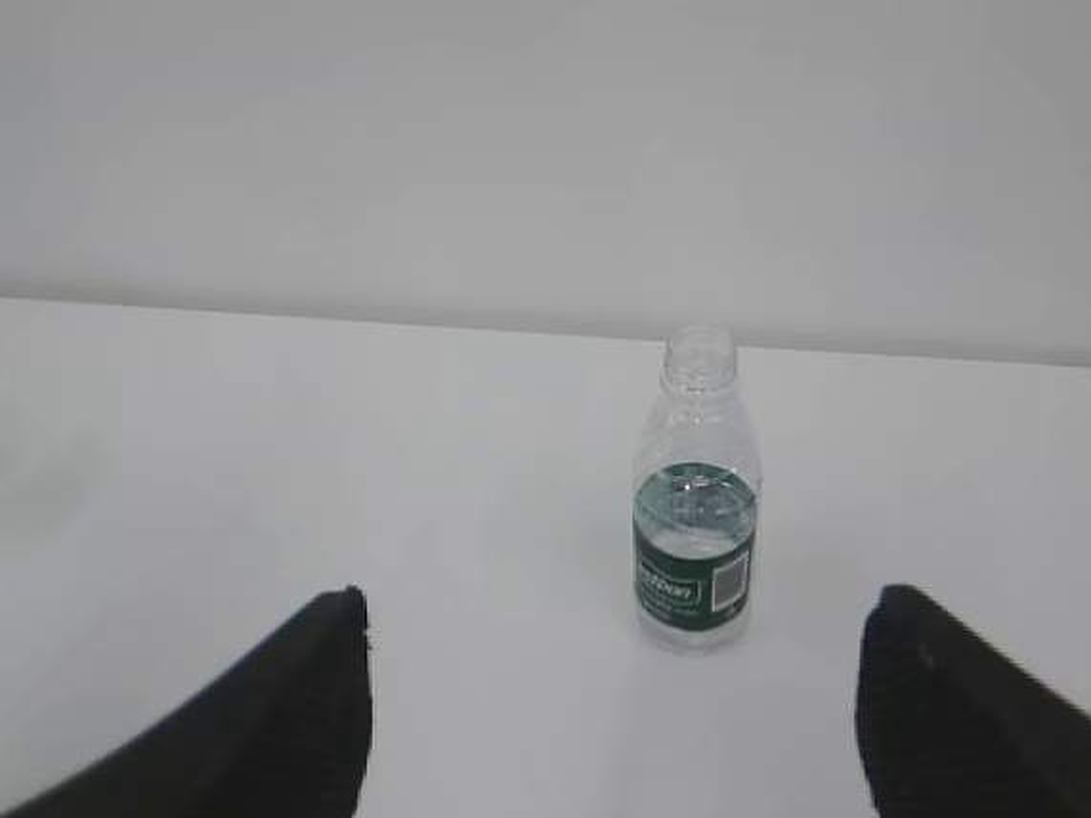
Operator: width check, the bottle vs 100 mm: is it wider
Robot: No
